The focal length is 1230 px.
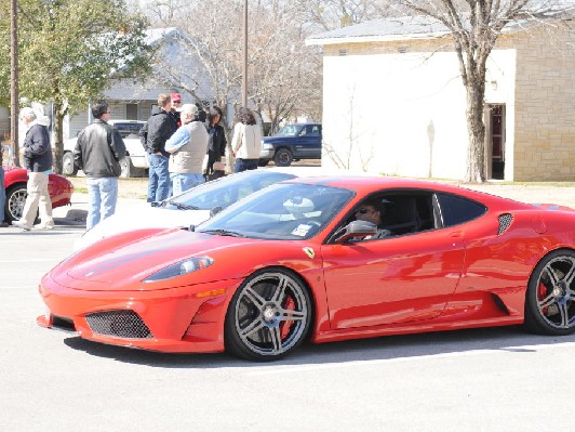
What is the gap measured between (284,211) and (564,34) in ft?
91.9

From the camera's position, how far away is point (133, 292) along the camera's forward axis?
779cm

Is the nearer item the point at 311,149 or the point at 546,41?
the point at 546,41

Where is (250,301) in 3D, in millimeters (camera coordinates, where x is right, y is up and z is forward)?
(-243, -556, 8010)

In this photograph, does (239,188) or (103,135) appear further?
(103,135)

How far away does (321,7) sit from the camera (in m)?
68.0

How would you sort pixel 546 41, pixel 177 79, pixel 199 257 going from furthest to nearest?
pixel 177 79 → pixel 546 41 → pixel 199 257

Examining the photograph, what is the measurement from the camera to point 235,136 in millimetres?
18726

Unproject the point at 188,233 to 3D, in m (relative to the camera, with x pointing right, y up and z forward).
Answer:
(-0.72, -0.13, 8.91)

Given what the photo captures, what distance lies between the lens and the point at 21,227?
18.5 m

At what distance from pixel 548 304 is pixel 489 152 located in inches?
1089

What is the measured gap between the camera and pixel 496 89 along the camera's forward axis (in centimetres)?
3570

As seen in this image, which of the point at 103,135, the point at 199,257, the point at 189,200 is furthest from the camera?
the point at 103,135

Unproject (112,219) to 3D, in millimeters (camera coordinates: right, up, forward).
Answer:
(-1702, -32, 12008)

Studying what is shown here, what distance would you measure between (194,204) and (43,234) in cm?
660

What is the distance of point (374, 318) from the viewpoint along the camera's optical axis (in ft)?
27.8

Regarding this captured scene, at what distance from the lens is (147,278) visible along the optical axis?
7.87m

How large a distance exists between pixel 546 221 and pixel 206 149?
313 inches

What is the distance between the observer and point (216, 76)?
155ft

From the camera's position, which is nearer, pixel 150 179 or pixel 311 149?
pixel 150 179

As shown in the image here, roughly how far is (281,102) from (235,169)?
3848cm

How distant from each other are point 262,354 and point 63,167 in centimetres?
3213

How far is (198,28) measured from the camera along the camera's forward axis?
1965 inches
